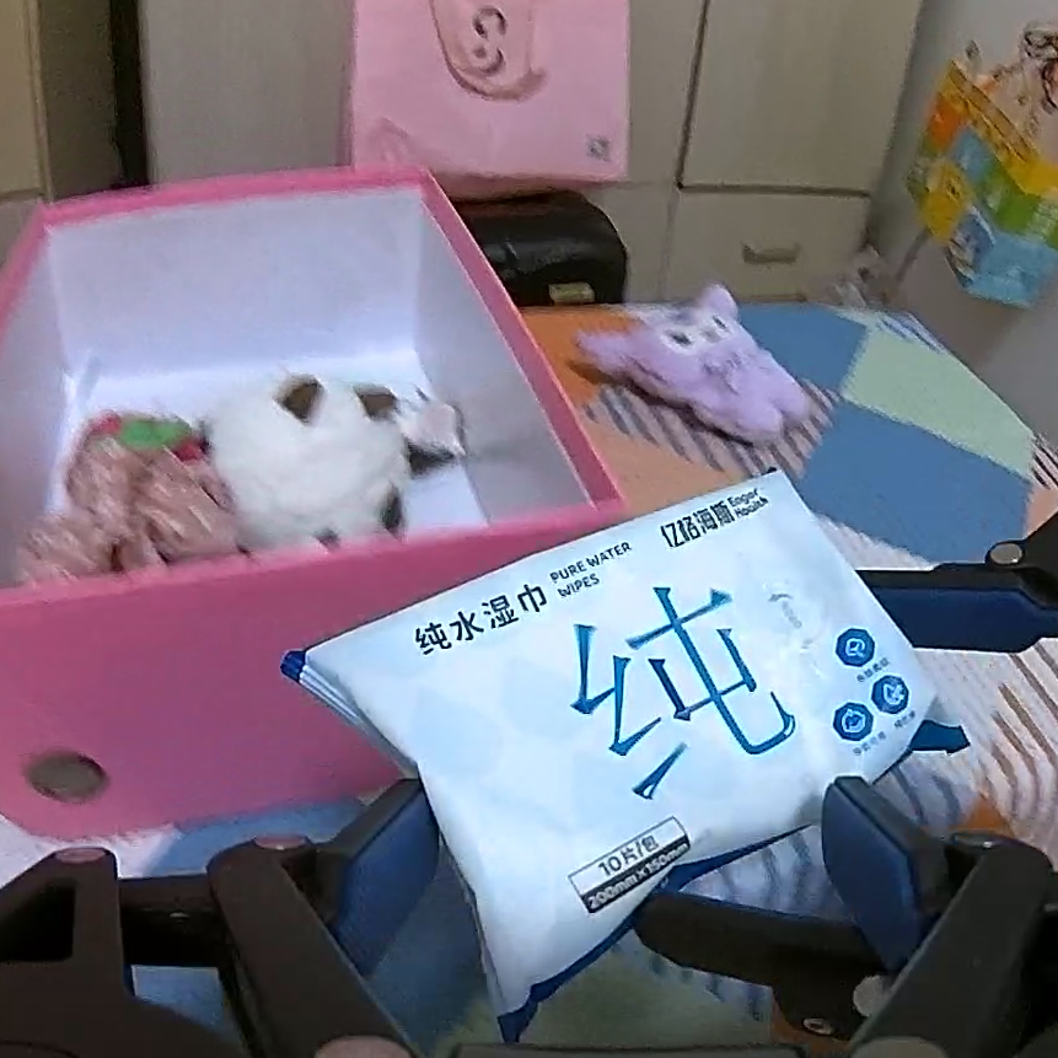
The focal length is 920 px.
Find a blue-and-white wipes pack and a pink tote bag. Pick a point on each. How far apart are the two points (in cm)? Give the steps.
Blue-and-white wipes pack: pixel (651, 696), depth ≈ 16.6 cm
Pink tote bag: pixel (488, 75), depth ≈ 89.3 cm
Gap in the image plane ≈ 59.7 cm
Depth gap = 89.3 - 16.6 = 72.7 cm
Straight-line distance = √(gap in the image plane² + depth gap²) = √(59.7² + 72.7²) = 94.1 cm
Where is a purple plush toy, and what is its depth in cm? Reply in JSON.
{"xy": [692, 358], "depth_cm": 47.1}
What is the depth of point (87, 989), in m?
0.061
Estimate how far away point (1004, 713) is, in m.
0.355
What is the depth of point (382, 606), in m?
0.230
